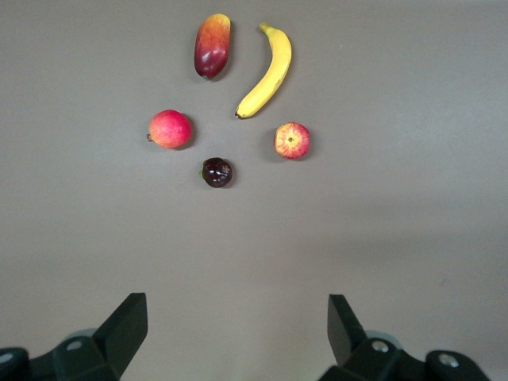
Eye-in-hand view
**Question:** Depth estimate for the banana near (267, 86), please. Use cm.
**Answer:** Approximately 58.9 centimetres.

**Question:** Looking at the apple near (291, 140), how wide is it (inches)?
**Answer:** I'd estimate 2.6 inches.

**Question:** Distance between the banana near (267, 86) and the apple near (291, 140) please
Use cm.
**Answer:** Somewhere around 11.8 centimetres.

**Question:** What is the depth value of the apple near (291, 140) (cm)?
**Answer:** That's 57.0 centimetres.

